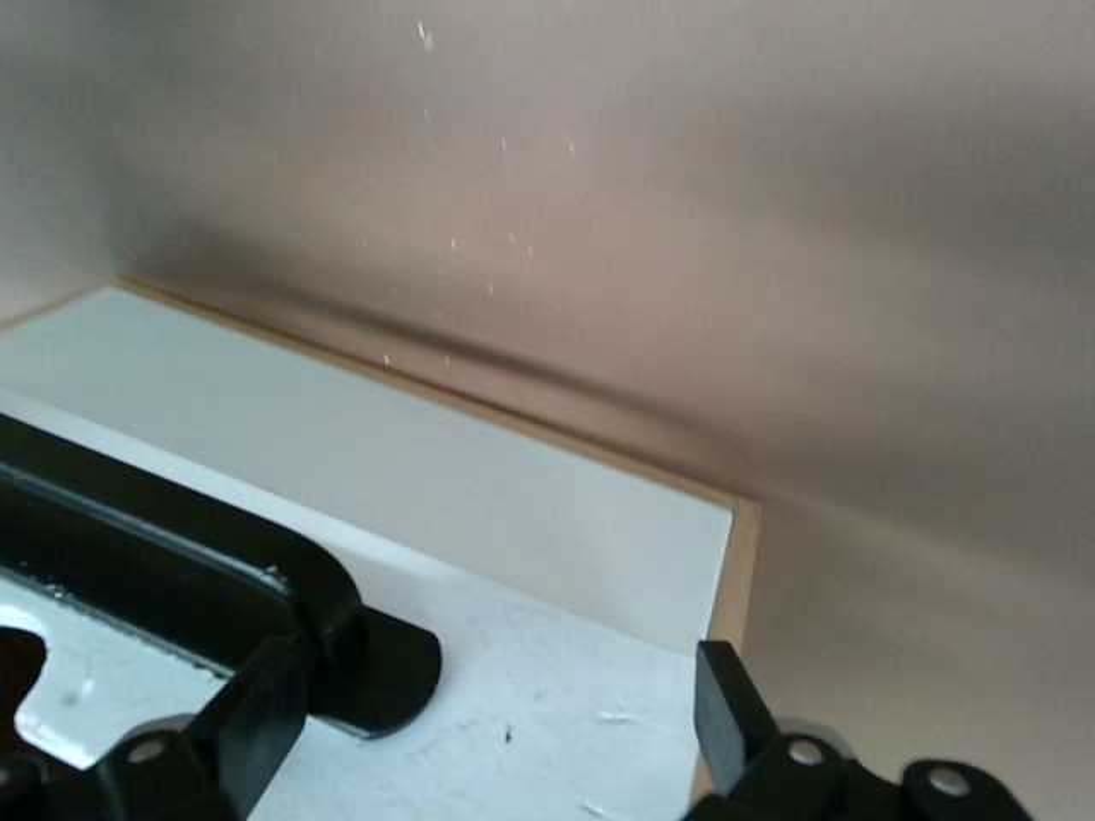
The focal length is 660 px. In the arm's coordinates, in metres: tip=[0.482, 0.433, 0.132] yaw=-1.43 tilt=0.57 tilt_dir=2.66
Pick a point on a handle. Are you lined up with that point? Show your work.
Handle: at (171, 567)
Going straight down, the gripper lands at: (632, 396)
Error right in the image: about -0.088 m
Error up in the image: about 0.015 m (measured in the arm's xy plane; from this camera angle, the point appears below the landing spot)
Image right, in the arm's axes = (cos(yaw), sin(yaw)) = (cos(-1.43), sin(-1.43)) = (0.140, -0.990)
Image up, in the arm's axes = (-sin(yaw), cos(yaw)) = (0.990, 0.140)
Move = error right * image right + error up * image up = -0.088 * (0.140, -0.990) + 0.015 * (0.990, 0.140) = (0.003, 0.089) m
Goal = tip + move = (0.482, 0.433) + (0.003, 0.089) = (0.485, 0.522) m
Distance to move = sqrt(0.003^2 + 0.089^2) = 0.089 m
Lined up (within 0.02 m)? 0.089 >= 0.02, so no
